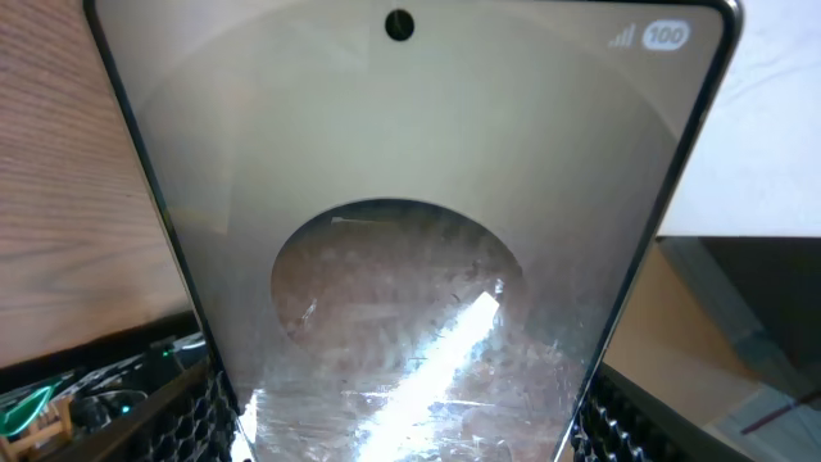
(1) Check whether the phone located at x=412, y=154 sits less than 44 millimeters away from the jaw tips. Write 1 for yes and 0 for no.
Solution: 0
